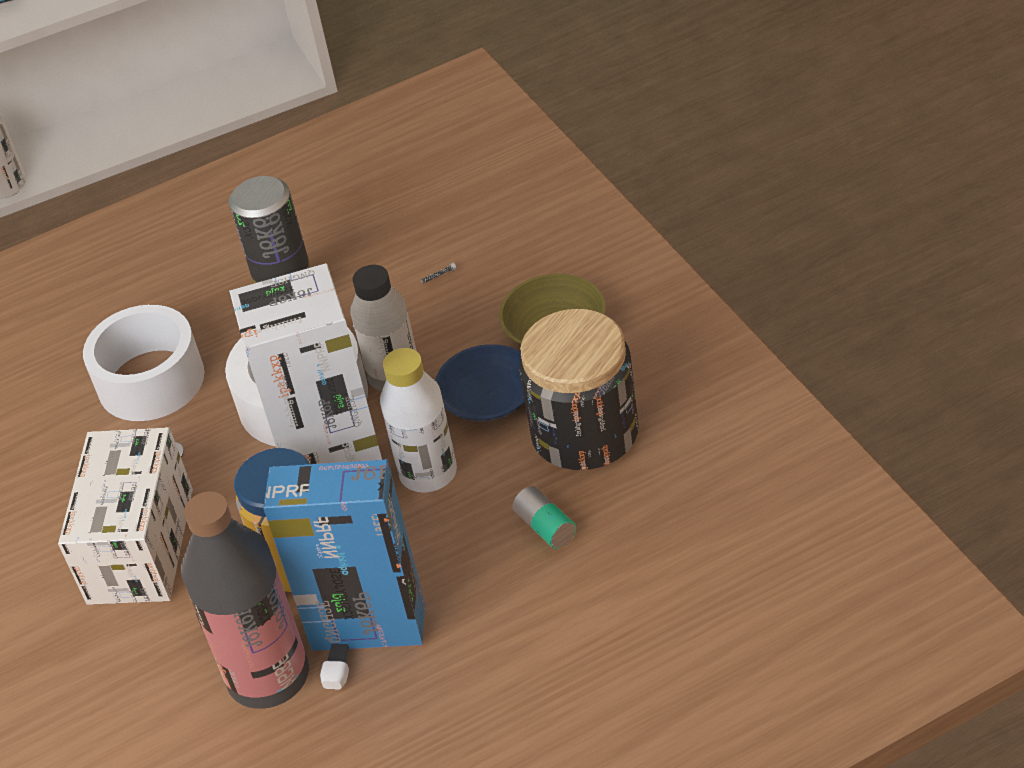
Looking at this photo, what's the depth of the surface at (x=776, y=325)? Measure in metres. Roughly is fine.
Roughly 2.8 metres from the viewpoint.
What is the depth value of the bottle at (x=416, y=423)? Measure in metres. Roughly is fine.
Estimated at 1.5 metres.
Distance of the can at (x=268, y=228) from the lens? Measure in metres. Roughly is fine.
Roughly 1.6 metres.
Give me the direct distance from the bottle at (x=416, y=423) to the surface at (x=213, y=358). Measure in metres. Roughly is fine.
They're about 0.3 metres apart.
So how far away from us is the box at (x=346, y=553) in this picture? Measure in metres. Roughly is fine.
It's 1.4 metres away.
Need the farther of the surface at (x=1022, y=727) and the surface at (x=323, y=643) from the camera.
The surface at (x=1022, y=727), by depth.
